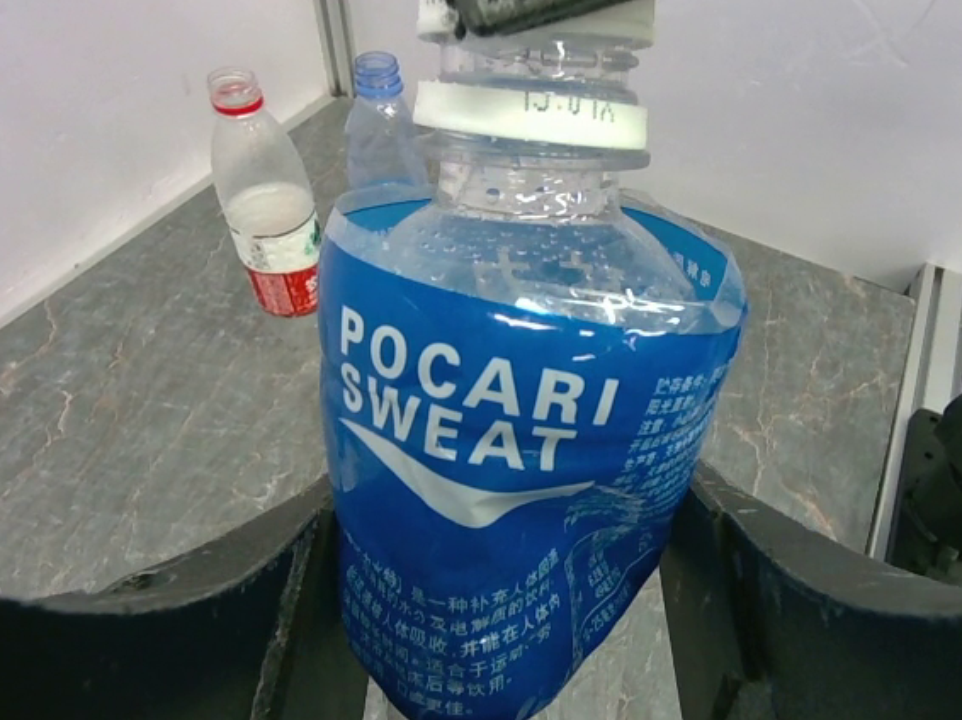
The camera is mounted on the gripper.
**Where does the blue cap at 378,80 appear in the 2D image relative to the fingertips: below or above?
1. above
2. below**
1

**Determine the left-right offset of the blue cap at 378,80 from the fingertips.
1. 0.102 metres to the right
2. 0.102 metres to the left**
2

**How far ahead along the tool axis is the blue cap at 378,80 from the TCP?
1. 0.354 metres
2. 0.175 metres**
1

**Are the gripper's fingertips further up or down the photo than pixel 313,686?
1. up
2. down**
1

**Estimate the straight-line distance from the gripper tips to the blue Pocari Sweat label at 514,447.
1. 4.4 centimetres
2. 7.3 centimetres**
2

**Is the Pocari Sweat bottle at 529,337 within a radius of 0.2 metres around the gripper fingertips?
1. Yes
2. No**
1

